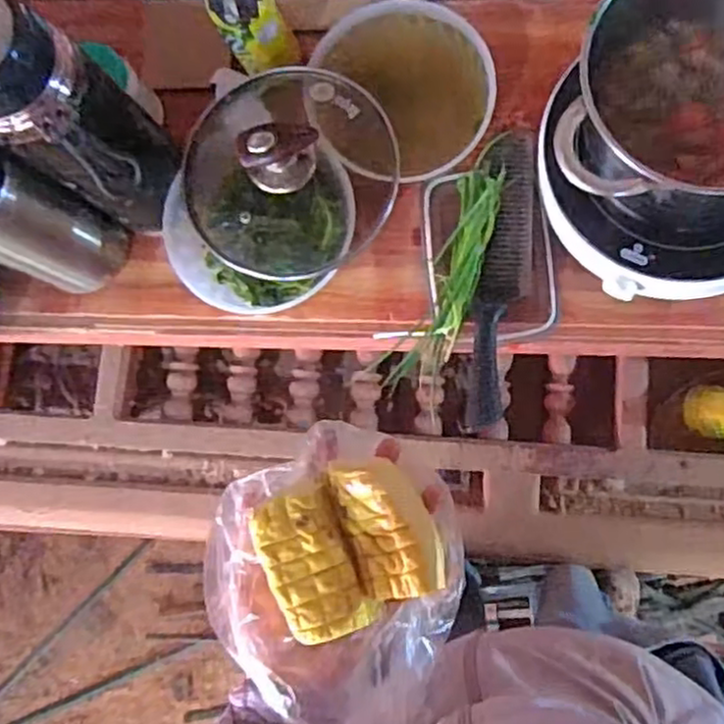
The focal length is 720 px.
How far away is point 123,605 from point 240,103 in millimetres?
1118

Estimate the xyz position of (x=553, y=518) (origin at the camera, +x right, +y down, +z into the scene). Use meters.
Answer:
(0.242, 0.195, 0.872)

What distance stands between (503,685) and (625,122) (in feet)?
1.598

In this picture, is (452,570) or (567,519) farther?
(567,519)

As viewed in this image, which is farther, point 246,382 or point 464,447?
point 246,382

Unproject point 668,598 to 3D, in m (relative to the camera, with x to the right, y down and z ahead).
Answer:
(0.554, 0.427, 1.230)

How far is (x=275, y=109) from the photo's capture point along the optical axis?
2.524 feet

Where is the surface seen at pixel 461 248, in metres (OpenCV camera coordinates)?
(0.100, -0.109, 0.695)

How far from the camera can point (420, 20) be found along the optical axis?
720mm

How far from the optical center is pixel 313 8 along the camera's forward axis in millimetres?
780

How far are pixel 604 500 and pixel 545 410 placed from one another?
0.455 ft

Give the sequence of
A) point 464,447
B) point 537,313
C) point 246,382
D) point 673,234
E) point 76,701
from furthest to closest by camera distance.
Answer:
point 76,701
point 246,382
point 464,447
point 537,313
point 673,234

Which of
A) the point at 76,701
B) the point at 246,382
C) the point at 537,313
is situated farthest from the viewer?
the point at 76,701

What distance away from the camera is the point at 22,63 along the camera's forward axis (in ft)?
1.810

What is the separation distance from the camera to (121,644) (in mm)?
1500

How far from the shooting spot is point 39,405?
1.068 meters

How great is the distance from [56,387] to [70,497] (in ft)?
0.509

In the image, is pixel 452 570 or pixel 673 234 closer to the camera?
pixel 452 570

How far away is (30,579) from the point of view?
155.1 centimetres

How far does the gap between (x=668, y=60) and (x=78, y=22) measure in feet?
1.920

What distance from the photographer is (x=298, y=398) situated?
93.2 cm

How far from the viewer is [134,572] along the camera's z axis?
1.505 metres

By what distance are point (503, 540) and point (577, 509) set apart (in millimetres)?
100
